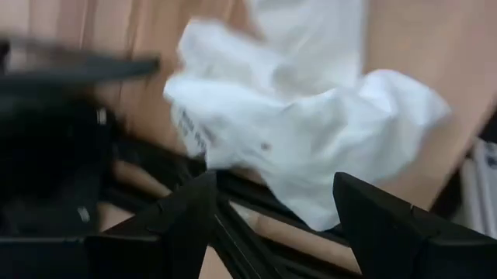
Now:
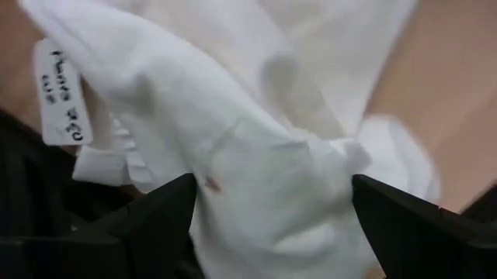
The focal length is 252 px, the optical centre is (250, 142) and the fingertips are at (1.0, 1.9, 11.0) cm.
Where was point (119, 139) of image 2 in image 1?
[220, 141]
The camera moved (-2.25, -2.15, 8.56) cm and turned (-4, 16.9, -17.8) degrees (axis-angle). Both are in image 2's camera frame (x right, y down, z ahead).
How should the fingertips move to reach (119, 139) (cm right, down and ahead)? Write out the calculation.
In image 1: (220, 141)
Lens distortion: too large to triangulate
Estimated depth ≈ 13.0 cm
Right of the camera = (x - centre x) × depth / focal length = (119 - 250) × 13.0 / 252 = -6.8 cm
Down from the camera = (y - centre y) × depth / focal length = (139 - 142) × 13.0 / 252 = -0.2 cm
From the fingertips = (right, down, depth) - fingertips = (-6.8, -0.2, 13.0) - (1.0, 1.9, 11.0) = (-7.8, -2.1, 2.0) cm
Between the fingers? no
